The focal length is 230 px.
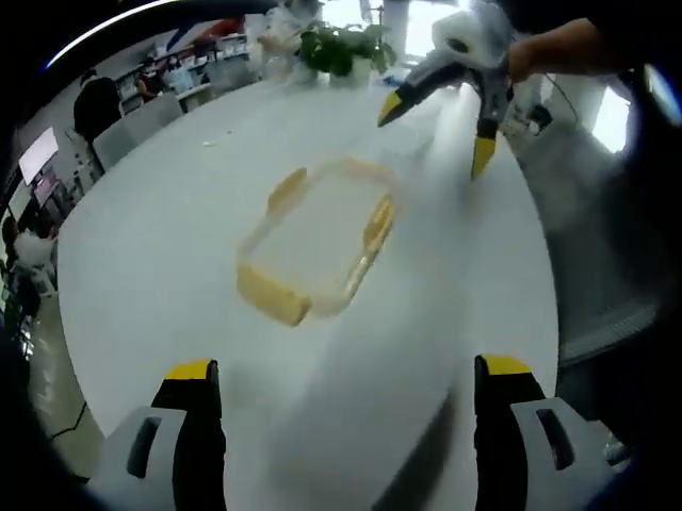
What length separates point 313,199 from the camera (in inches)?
9.12

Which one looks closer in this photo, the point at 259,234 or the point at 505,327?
the point at 505,327

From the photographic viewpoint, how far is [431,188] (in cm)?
25.7

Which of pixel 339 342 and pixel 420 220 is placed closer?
pixel 339 342

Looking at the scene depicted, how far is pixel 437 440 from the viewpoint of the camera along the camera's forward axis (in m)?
0.104

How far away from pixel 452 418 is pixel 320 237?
0.601 ft

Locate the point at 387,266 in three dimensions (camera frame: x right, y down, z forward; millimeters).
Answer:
(33, 9, 188)

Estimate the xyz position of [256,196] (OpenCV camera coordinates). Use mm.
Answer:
(-108, -71, 247)

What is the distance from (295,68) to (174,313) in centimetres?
98.2

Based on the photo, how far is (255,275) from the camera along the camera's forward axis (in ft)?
0.544

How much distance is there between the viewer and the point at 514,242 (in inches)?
8.17

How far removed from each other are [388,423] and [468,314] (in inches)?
4.09

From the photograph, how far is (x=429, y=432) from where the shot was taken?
10.8 centimetres

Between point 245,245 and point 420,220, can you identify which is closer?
point 245,245

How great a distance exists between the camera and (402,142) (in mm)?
339

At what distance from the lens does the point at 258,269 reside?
177 mm

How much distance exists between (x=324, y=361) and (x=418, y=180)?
23.5cm
